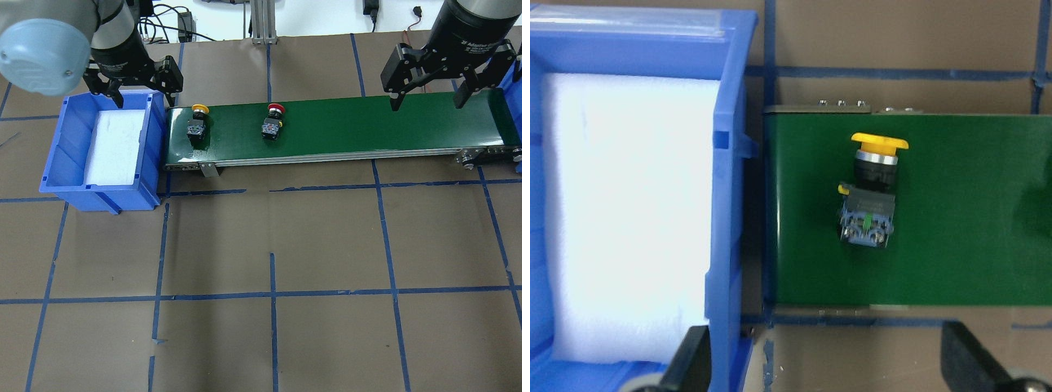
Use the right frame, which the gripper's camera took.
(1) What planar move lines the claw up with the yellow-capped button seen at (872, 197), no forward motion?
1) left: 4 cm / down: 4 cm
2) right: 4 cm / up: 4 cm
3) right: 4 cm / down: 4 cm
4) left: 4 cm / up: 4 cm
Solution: 2) right: 4 cm / up: 4 cm
